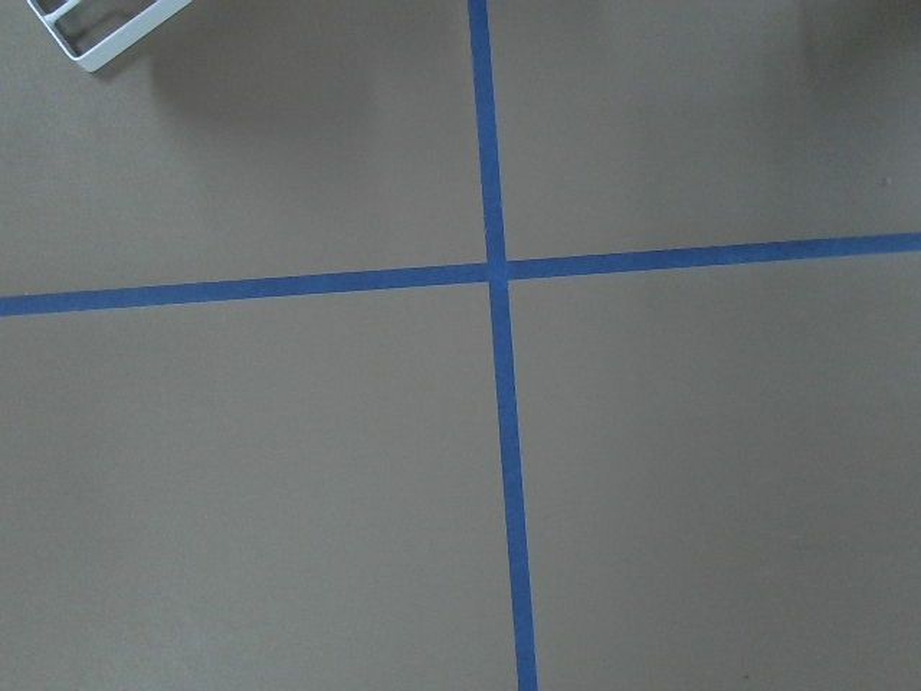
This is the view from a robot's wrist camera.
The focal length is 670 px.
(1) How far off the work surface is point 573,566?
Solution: 0.0 cm
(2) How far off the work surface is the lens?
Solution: 34.5 cm
